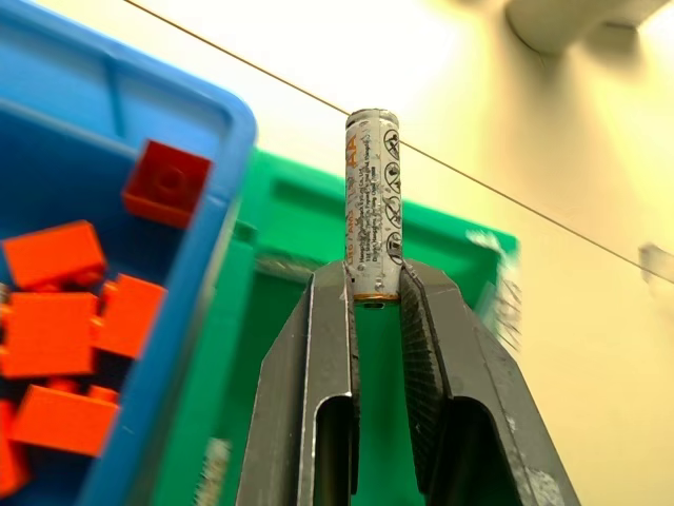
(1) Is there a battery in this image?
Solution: yes
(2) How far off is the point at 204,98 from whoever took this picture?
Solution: 158 mm
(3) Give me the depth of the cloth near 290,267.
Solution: cloth not found
